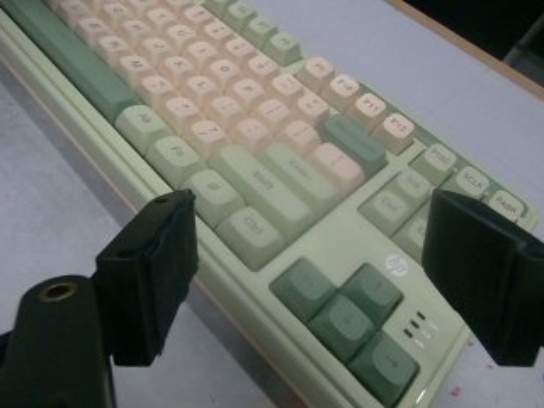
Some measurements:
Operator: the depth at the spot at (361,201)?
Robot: 17 cm
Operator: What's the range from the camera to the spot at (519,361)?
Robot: 7 cm
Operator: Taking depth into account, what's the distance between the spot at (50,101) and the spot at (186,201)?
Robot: 13 cm
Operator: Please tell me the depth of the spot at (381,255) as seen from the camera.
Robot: 15 cm
